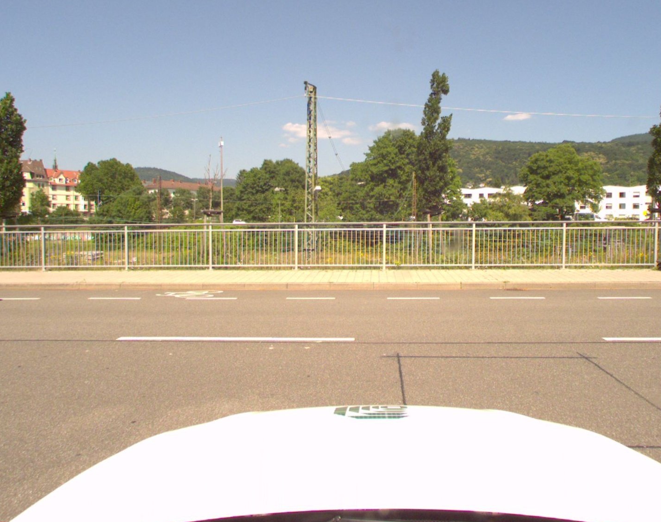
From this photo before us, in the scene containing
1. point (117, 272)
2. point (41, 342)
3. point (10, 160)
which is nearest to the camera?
point (41, 342)

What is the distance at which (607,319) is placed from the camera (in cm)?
606

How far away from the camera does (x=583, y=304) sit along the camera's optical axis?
7.29m

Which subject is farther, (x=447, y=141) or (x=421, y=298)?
(x=447, y=141)

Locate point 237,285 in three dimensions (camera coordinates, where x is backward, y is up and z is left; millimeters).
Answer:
(-10571, -532, 2072)

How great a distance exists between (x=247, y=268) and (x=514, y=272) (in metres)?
6.90

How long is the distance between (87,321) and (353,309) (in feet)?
12.6

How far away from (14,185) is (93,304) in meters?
10.2

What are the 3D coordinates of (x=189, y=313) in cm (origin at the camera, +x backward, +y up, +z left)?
(-713, -78, 211)

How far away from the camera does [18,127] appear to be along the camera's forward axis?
1558 centimetres

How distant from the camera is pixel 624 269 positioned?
10695 mm

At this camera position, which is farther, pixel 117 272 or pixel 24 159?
pixel 24 159

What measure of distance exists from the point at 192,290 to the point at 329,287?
286 centimetres

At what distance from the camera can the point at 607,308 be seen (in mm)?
6839

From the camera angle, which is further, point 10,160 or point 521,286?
point 10,160

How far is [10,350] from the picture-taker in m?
5.39

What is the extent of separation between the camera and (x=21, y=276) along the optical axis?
11.9 metres

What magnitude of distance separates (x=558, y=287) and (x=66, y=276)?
38.2 ft

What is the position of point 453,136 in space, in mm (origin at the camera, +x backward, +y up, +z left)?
(-13608, 3839, -3884)

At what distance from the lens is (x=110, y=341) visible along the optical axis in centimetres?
565

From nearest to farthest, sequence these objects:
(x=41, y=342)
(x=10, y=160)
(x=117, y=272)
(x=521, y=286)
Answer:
(x=41, y=342) → (x=521, y=286) → (x=117, y=272) → (x=10, y=160)

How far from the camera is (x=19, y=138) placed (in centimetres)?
1575

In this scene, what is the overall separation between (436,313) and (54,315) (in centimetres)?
579
